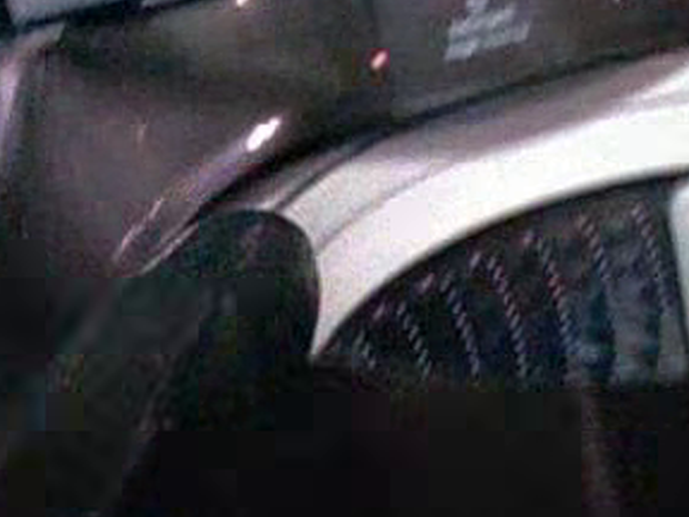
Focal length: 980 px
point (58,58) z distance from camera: 0.382 metres.
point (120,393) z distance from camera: 0.072 metres.
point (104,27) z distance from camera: 0.402 metres.
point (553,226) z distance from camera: 0.577 metres.
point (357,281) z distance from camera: 0.514 metres.
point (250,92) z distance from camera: 0.423 metres.
